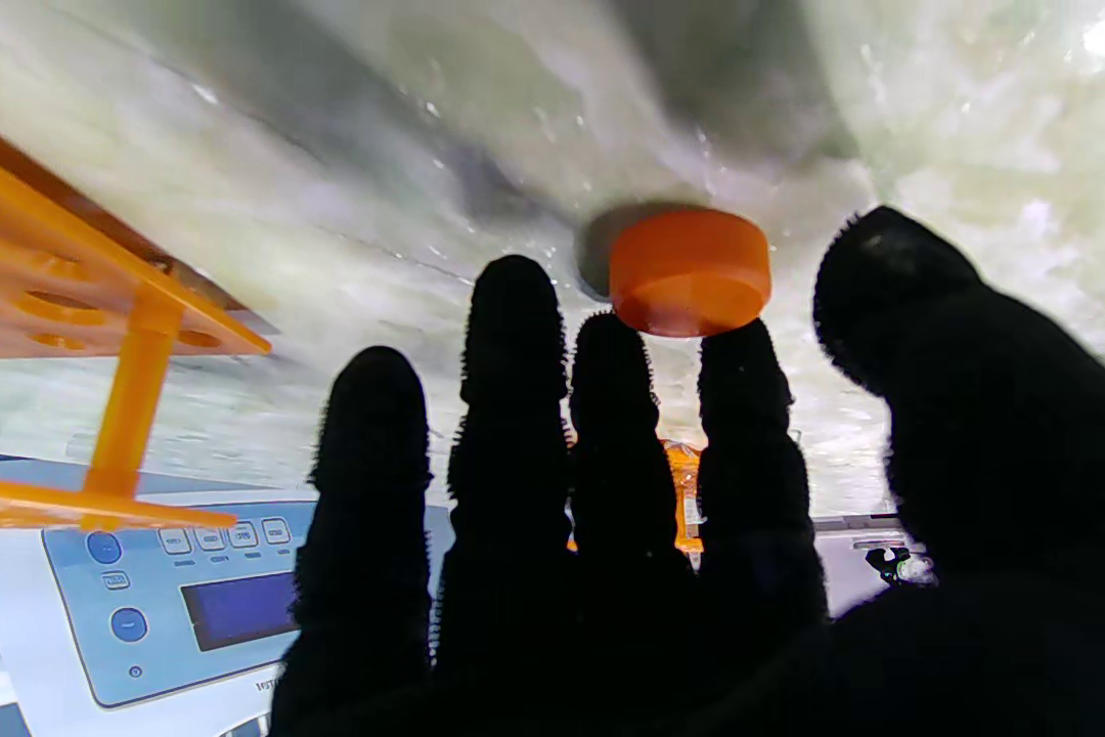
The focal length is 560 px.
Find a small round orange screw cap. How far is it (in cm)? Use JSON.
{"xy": [691, 259], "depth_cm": 10.4}
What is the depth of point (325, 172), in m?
0.096
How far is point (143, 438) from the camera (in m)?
0.116
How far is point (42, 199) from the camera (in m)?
0.092
